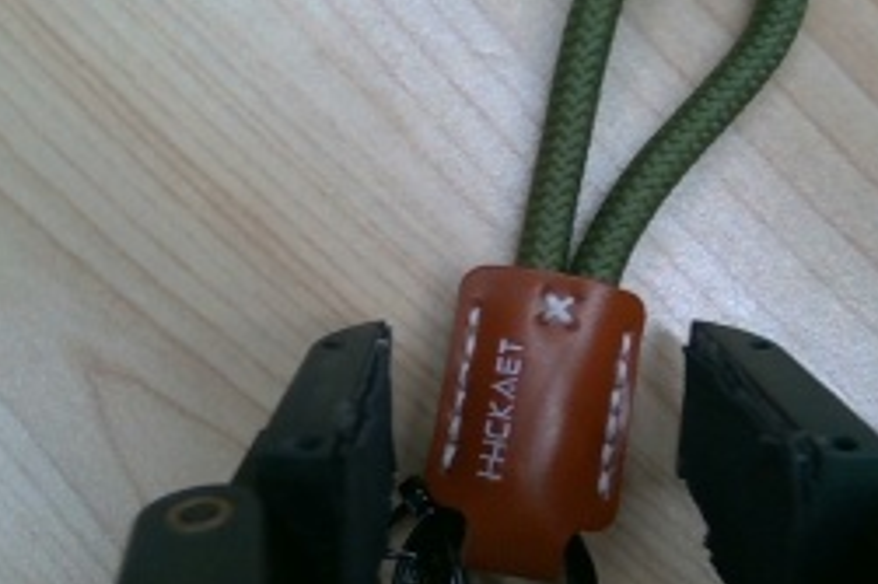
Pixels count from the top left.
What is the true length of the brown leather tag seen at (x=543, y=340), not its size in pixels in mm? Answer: around 39 mm
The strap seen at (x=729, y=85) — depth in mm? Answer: Around 106 mm.
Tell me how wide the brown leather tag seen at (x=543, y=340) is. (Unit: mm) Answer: Probably around 24 mm.
